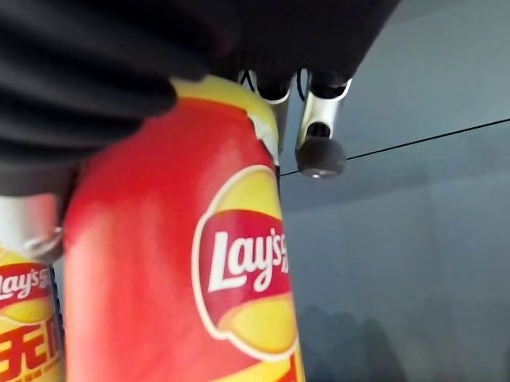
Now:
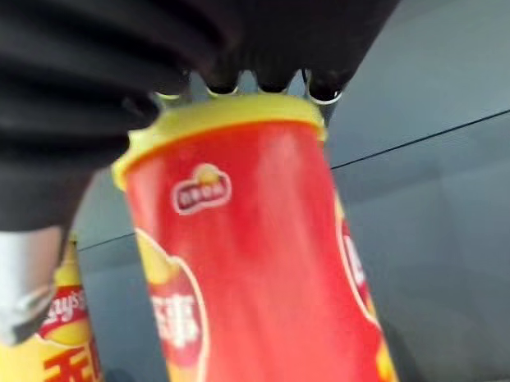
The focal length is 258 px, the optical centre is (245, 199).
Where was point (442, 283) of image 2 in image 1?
[421, 292]
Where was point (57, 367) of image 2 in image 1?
[9, 343]
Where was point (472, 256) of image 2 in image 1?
[455, 268]
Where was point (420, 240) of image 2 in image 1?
[404, 246]
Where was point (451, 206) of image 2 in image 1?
[439, 214]
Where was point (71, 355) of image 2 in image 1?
[24, 332]
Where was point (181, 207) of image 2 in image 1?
moved
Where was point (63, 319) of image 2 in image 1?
[19, 296]
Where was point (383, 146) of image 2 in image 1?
[377, 145]
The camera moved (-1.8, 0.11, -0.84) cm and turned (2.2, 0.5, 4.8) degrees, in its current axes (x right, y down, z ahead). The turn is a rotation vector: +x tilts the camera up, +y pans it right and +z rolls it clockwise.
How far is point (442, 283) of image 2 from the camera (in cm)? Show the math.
In image 1: (421, 292)
Lens distortion: small
Without the rotation = (421, 292) rotated by (-2.2, -0.5, -4.8) degrees = (428, 288)
Shift in x = 428 - 442 = -14 px
Pixels from centre = 428 - 245 = 183 px
Depth = (focal length * move right - pixels from centre * move ahead) / shift = (258 * (-1.8) - 183 * (-0.84)) / (-14) = (-464.4 - (-153.72)) / (-14) = -310.68 / (-14) = 22.2 cm
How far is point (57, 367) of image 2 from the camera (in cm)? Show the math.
In image 1: (9, 343)
Lens distortion: small
Without the rotation = (9, 343) rotated by (-2.2, -0.5, -4.8) degrees = (13, 378)
Shift in x = 13 - 57 = -44 px
Pixels from centre = 13 - 245 = -232 px
Depth = (focal length * move right - pixels from centre * move ahead) / shift = (258 * (-1.8) - (-232) * (-0.84)) / (-44) = (-464.4 - 194.88) / (-44) = -659.28 / (-44) = 15.0 cm
